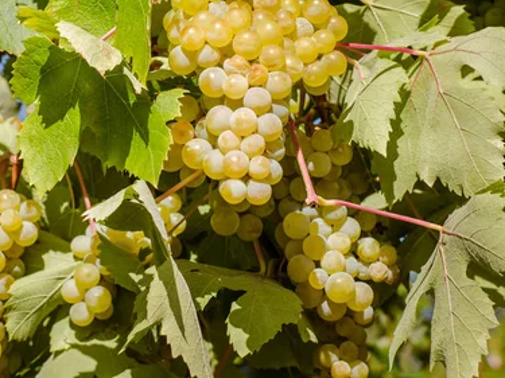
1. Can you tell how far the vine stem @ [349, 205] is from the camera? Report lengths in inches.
34.9
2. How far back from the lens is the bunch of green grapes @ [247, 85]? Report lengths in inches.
34.0
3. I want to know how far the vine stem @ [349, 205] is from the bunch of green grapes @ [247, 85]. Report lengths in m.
0.109
